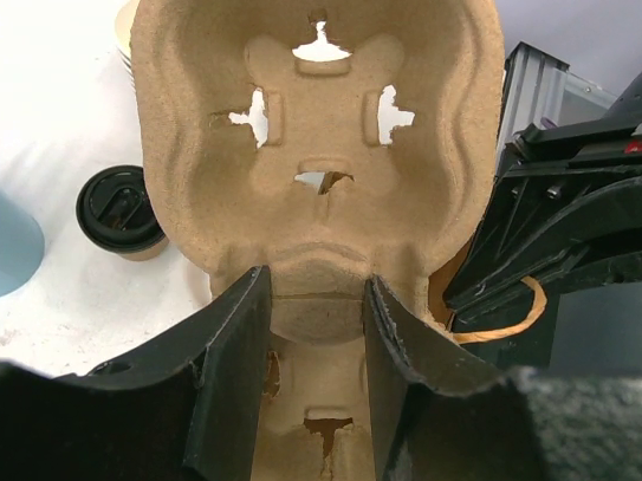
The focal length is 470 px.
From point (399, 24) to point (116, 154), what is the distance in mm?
496

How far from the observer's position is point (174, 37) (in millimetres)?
134

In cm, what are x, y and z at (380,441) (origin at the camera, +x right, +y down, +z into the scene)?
(1.2, 4.0, 9.2)

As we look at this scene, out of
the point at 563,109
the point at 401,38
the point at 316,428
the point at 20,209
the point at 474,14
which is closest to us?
the point at 474,14

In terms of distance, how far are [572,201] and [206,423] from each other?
0.189m

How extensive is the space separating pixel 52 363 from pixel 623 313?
0.704m

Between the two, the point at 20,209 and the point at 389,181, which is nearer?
the point at 389,181

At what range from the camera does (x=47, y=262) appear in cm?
50.7

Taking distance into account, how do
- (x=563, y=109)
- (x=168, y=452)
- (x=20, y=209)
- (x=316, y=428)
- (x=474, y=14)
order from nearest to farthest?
(x=168, y=452)
(x=474, y=14)
(x=316, y=428)
(x=20, y=209)
(x=563, y=109)

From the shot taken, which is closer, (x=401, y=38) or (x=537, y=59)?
(x=401, y=38)

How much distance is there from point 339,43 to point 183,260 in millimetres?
422

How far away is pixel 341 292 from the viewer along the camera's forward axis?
15.4 centimetres

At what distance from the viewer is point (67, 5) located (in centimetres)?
61.2

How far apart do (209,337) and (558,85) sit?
80.6 centimetres

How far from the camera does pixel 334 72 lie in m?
0.163

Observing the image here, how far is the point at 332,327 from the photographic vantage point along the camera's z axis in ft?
0.523

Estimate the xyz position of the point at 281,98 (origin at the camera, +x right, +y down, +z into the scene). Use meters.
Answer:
(-0.014, -0.051, 0.168)

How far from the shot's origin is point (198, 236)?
0.492 ft

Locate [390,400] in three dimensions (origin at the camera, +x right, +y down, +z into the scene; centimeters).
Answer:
(1.2, 2.6, 7.7)

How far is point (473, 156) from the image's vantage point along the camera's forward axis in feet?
0.445

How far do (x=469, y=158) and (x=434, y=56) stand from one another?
3.4cm

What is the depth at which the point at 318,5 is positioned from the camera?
0.453 ft

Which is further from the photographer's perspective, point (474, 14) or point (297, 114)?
point (297, 114)
